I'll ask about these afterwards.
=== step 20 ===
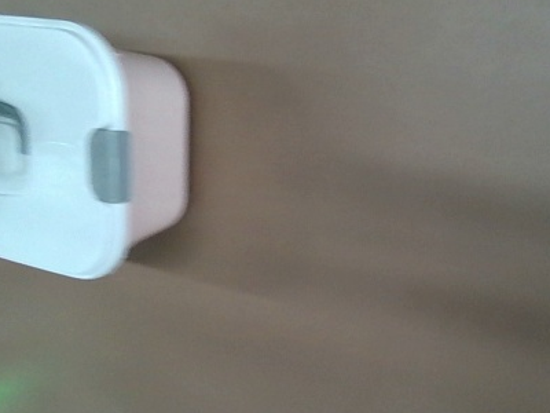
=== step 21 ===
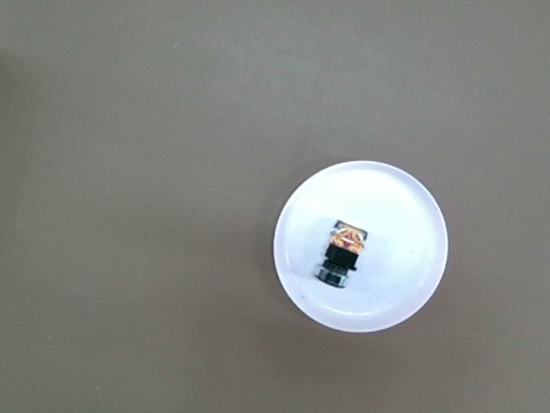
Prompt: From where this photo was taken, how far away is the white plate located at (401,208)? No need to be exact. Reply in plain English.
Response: 0.56 m, roughly.

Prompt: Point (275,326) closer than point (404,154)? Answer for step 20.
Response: no

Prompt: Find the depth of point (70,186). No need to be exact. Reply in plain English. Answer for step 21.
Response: Roughly 0.59 m.

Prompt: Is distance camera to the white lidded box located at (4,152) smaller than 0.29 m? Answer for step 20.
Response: no

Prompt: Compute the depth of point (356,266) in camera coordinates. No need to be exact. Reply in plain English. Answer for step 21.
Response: Its depth is about 0.57 m.

